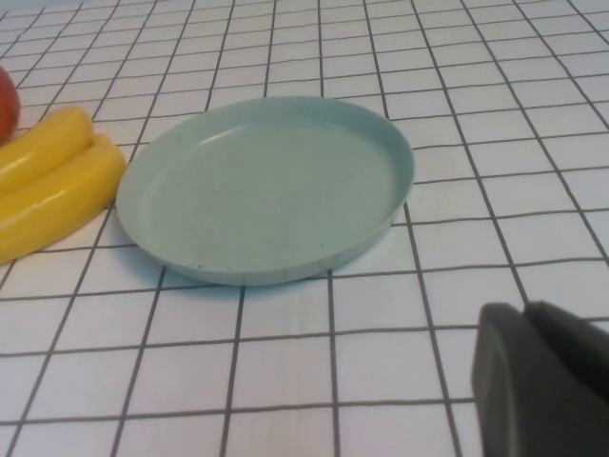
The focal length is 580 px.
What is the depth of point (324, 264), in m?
0.312
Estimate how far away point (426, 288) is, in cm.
30.8
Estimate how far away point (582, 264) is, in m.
0.309
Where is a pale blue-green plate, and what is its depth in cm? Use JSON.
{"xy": [266, 191], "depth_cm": 38.4}
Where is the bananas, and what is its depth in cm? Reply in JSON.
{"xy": [52, 180], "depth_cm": 36.8}
